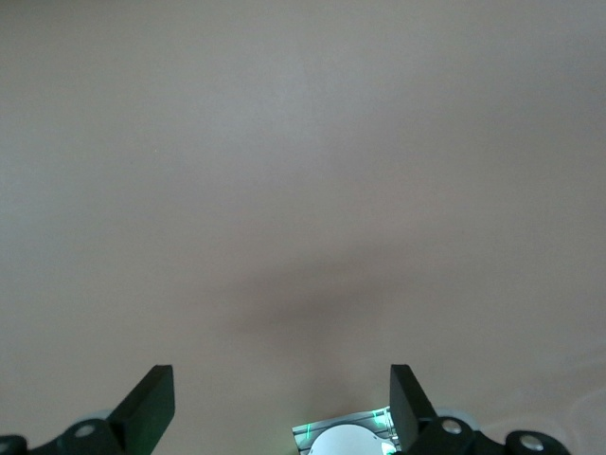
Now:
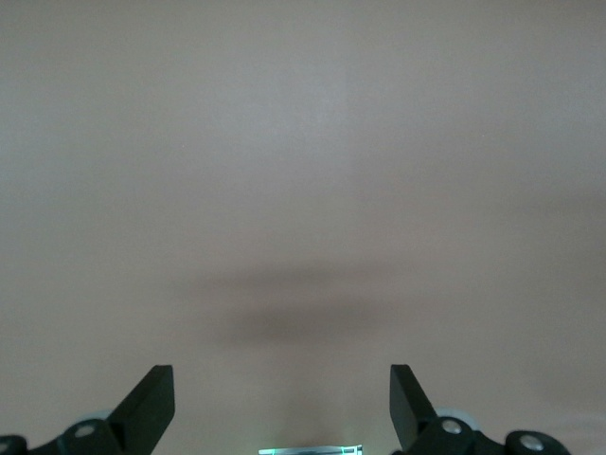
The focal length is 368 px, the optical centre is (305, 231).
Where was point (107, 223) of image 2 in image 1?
[101, 240]
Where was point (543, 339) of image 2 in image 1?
[552, 271]
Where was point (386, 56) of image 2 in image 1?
[335, 18]
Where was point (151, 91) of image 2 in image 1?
[114, 104]
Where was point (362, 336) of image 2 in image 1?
[368, 302]
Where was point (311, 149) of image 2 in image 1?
[280, 127]
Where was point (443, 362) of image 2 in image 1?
[455, 312]
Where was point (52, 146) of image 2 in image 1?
[34, 177]
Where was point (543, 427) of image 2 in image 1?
[569, 357]
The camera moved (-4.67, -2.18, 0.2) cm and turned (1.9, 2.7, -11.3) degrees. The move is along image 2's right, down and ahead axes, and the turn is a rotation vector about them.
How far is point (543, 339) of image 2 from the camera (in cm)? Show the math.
In image 1: (552, 271)
Lens distortion: small
Without the rotation = (552, 271) rotated by (-1.9, -2.7, 11.3) degrees = (516, 327)
Parallax in x = 516 - 543 = -27 px
Pixels from centre = 516 - 305 = 211 px
Depth = (focal length * move right - pixels from centre * move ahead) / parallax = (368 * (-4.67) - 211 * 0.2) / (-27) = (-1718.56 - 42.2) / (-27) = -1760.76 / (-27) = 65.2 cm
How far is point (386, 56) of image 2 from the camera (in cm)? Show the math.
In image 1: (335, 18)
Lens distortion: small
Without the rotation = (335, 18) rotated by (-1.9, -2.7, 11.3) degrees = (356, 43)
Parallax in x = 356 - 386 = -30 px
Pixels from centre = 356 - 305 = 51 px
Depth = (focal length * move right - pixels from centre * move ahead) / parallax = (368 * (-4.67) - 51 * 0.2) / (-30) = (-1718.56 - 10.2) / (-30) = -1728.76 / (-30) = 57.6 cm
